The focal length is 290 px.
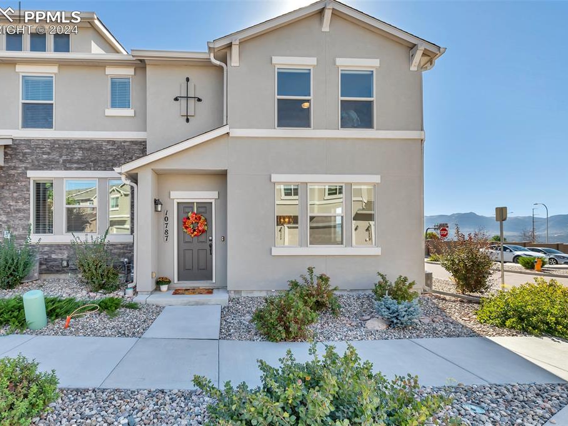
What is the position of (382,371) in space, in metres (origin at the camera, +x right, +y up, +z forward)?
(1.30, -2.11, 3.87)

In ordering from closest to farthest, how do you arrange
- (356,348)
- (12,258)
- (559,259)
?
(356,348)
(12,258)
(559,259)

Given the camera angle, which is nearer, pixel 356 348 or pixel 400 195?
pixel 356 348

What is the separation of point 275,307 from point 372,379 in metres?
2.79

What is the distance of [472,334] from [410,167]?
165 inches

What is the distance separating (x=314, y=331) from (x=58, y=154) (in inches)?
337

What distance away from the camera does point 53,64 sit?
8111 millimetres

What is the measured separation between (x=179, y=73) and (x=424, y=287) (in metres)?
8.96

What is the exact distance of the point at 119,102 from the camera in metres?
8.38

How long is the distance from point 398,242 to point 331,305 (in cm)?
278

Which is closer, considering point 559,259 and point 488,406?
point 488,406

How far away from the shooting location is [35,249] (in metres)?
7.98

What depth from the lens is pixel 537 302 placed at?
5.66 metres

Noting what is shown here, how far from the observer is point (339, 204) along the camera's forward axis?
7.58 metres

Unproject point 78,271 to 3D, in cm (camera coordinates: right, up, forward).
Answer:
(-588, -167, 807)

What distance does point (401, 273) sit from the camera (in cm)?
758

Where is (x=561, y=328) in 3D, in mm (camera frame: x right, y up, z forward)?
(4784, -2001, 5138)

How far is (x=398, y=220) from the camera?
7.65m

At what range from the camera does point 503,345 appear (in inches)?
189

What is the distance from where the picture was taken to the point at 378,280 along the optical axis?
7.56m

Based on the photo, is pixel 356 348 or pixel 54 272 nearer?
pixel 356 348

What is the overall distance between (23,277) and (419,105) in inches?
448

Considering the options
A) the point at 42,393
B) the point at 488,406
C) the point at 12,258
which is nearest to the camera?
the point at 42,393
